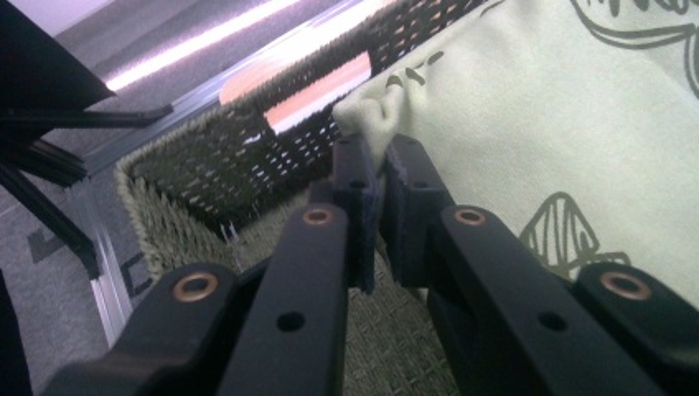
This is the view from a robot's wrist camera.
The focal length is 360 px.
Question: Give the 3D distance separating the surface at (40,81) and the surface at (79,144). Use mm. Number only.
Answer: 338

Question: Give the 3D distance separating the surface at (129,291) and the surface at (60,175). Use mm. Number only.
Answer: 456

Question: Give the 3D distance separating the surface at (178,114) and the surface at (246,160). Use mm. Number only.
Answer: 1095

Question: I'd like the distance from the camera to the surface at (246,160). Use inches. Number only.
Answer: 10

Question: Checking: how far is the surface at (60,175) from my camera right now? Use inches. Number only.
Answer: 45

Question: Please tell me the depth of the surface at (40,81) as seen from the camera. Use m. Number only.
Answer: 0.93

